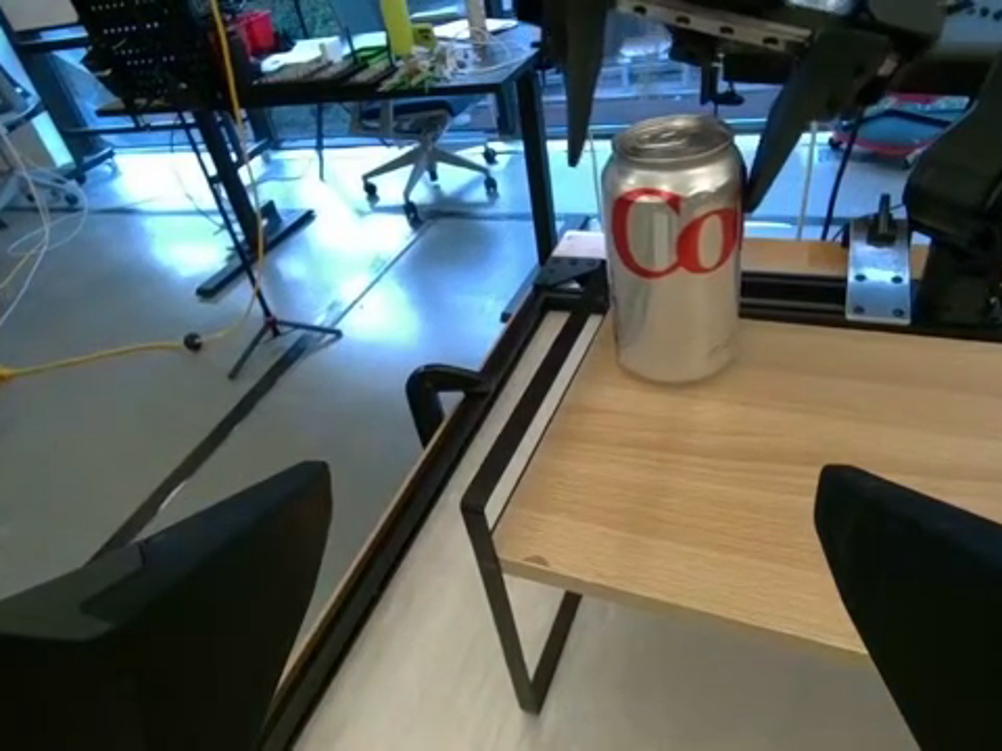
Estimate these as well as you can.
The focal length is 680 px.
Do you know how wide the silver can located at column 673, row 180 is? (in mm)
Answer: Best guess: 60mm.
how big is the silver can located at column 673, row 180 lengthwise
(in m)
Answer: My estimate is 0.127m.
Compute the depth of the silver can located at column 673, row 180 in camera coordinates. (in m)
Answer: About 0.286m from the camera.
